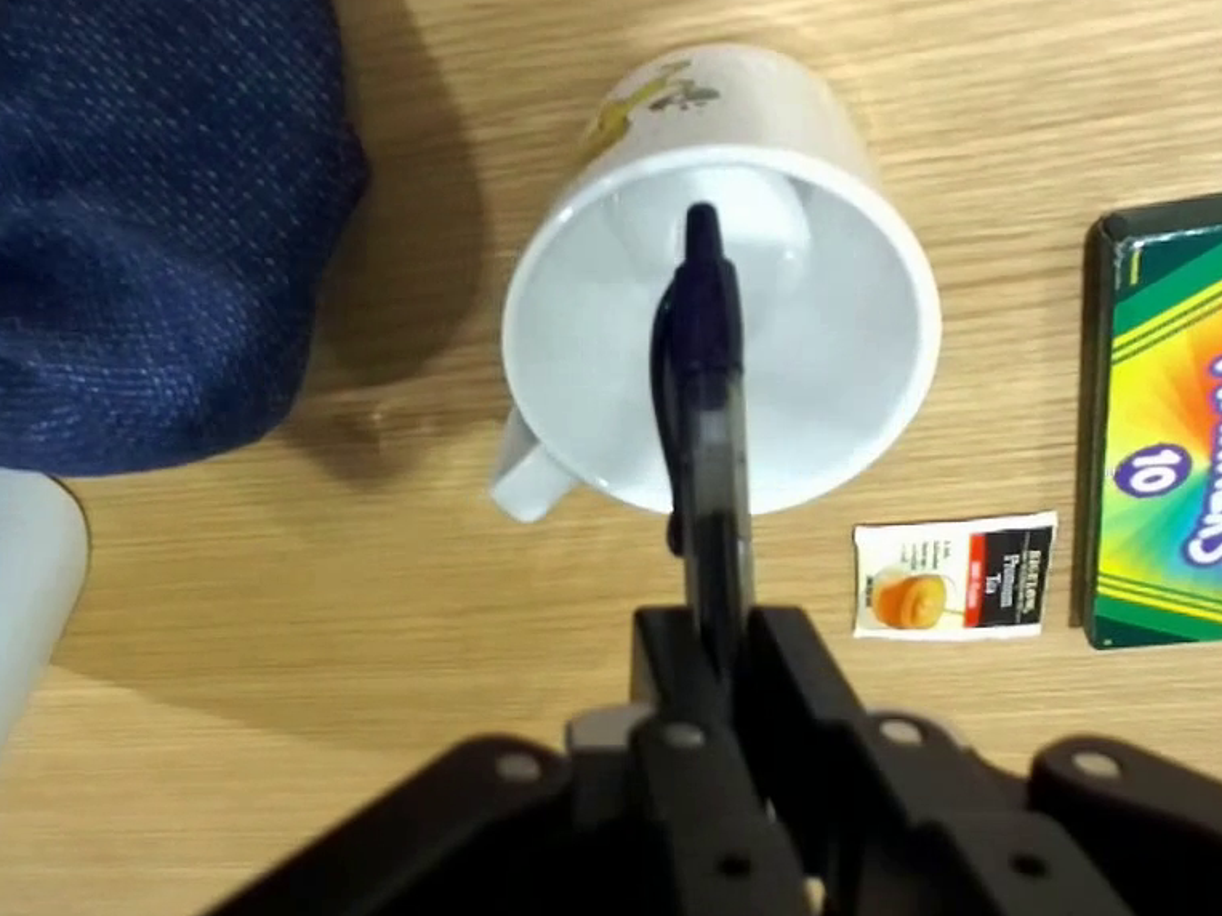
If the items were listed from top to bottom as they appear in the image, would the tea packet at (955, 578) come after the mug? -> yes
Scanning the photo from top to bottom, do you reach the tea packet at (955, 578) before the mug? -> no
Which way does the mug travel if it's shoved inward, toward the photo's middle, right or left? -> left
